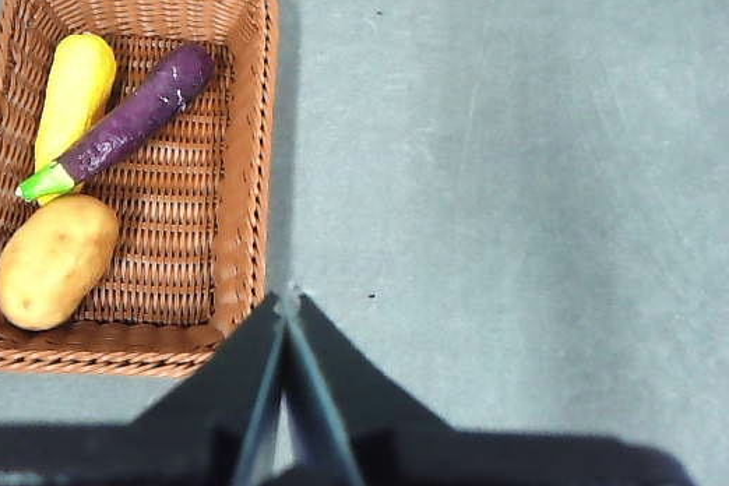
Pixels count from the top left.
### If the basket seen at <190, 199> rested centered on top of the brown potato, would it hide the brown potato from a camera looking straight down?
yes

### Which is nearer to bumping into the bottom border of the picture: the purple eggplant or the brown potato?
the brown potato

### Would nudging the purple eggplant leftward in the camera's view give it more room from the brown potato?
no

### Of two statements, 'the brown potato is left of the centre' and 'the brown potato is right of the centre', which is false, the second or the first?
the second

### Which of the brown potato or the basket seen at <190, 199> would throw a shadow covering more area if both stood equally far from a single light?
the basket

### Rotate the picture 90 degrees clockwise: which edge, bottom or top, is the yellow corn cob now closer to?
top

